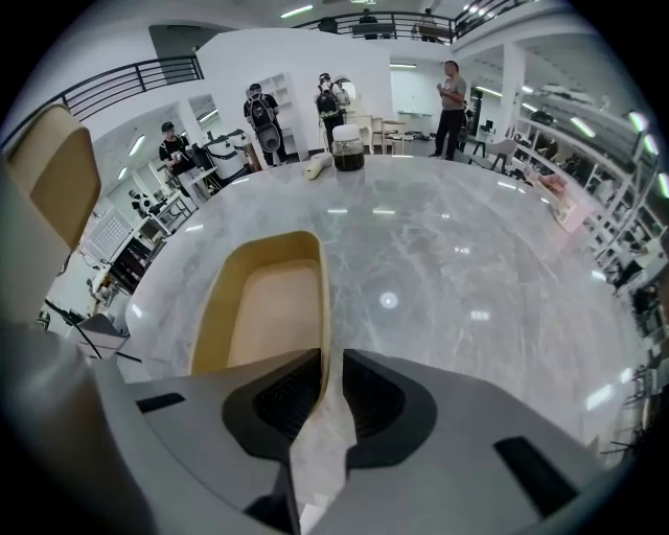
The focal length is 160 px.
The photo places the smaller tan wooden rectangular container near [267, 308] at a depth of 6.2 in.
The photo places the point at [450, 323] at a depth of 4.9 in.
The photo places the point at [261, 188] at a depth of 15.7 in.
The photo places the point at [336, 324] at a depth of 5.7 in.
